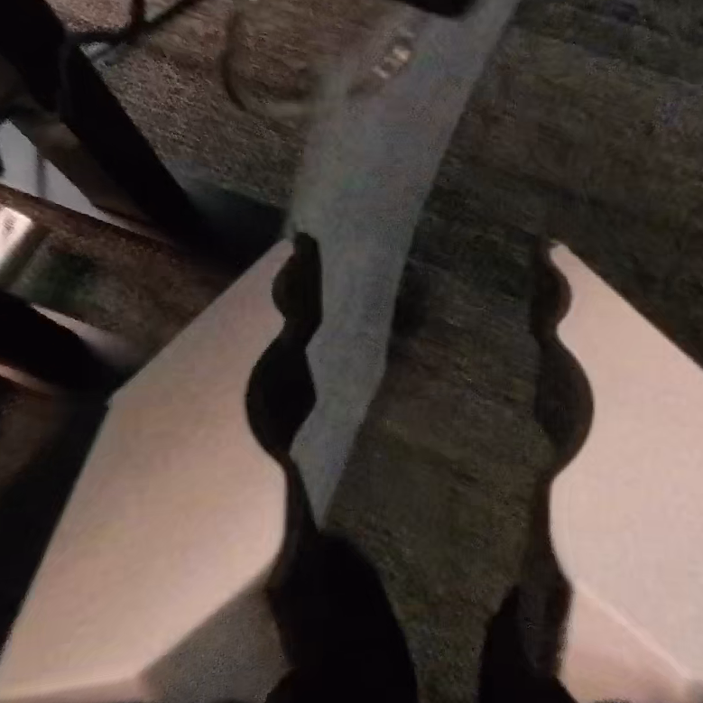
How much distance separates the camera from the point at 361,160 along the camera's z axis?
647 millimetres

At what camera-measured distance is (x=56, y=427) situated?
737mm

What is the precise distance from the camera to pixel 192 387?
10.0 centimetres

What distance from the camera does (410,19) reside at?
32.75 inches

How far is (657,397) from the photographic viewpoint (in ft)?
0.30
